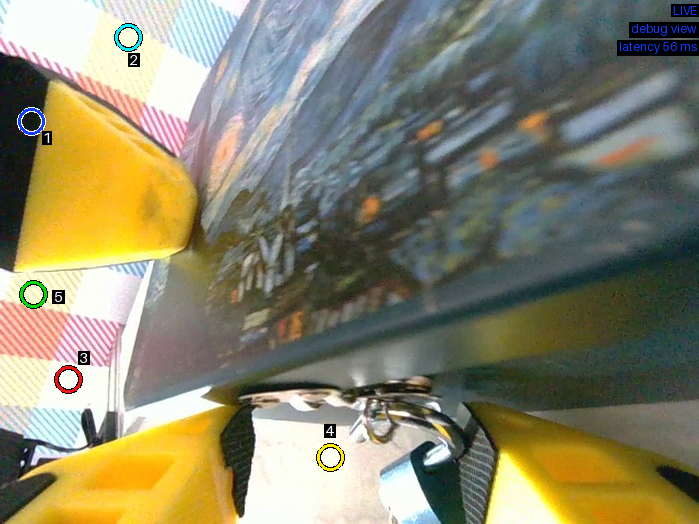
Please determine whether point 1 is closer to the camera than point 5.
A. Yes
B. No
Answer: A. Yes
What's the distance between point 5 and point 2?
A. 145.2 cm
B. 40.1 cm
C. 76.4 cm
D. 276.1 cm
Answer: B. 40.1 cm
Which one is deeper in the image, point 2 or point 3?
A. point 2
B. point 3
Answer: B. point 3
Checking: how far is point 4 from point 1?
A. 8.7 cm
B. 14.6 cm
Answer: B. 14.6 cm
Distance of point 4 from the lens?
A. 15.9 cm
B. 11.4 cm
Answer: A. 15.9 cm
